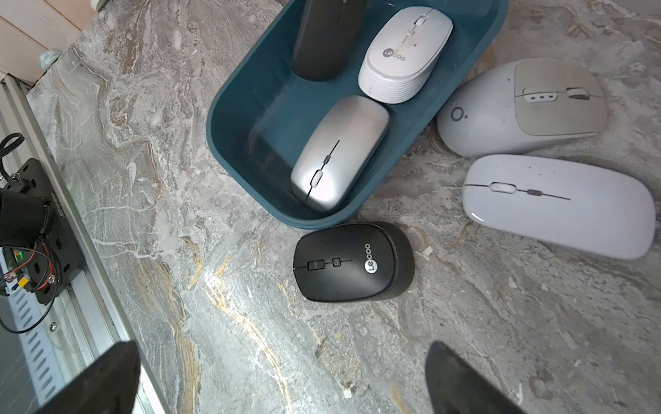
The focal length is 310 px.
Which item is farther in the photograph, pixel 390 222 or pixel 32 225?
pixel 32 225

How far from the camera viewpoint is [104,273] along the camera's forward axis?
330mm

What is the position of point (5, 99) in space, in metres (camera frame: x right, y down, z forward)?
(-0.566, -0.173, 0.438)

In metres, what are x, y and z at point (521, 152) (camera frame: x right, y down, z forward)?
(0.148, -0.042, 0.268)

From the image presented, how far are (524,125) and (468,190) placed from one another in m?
0.057

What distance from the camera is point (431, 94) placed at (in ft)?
0.963

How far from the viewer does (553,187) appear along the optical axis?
244 mm

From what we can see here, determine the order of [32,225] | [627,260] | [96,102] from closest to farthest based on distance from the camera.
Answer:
[627,260] → [32,225] → [96,102]

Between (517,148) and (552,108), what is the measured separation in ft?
0.106

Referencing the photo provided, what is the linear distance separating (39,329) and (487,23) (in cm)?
54.8

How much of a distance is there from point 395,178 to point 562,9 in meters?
0.200

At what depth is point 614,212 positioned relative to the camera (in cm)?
23.6

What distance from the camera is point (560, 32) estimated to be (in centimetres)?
29.1

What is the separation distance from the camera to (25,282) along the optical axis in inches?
12.88

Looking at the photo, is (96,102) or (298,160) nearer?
(298,160)

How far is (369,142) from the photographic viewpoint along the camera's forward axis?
0.277 metres

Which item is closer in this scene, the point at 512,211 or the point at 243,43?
the point at 512,211

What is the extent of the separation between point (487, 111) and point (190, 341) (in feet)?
1.062

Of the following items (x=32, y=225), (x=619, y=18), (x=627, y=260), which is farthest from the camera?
(x=32, y=225)

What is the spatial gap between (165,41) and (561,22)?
17.63 inches

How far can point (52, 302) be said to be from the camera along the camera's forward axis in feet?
1.056

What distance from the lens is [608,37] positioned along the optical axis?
0.929 ft

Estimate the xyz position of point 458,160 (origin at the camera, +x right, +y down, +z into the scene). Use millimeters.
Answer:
(108, -39, 285)
